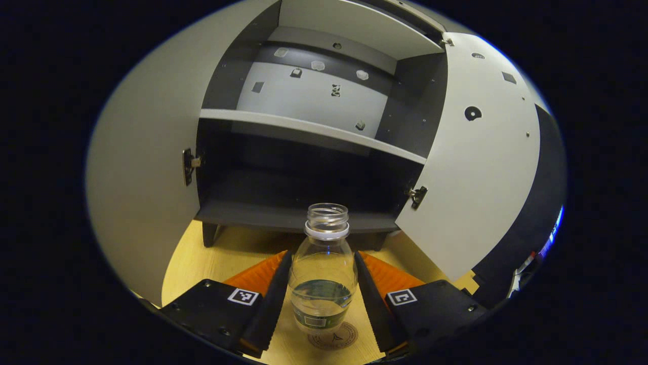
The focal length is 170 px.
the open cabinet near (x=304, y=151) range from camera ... 47.2 cm
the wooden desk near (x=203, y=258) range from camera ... 23.6 cm
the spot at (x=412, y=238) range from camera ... 28.9 cm
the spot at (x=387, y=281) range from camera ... 9.0 cm
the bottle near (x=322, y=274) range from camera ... 10.9 cm
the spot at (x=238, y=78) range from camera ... 28.5 cm
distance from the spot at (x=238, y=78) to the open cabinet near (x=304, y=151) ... 31.7 cm
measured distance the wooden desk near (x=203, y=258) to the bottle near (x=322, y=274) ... 29.8 cm
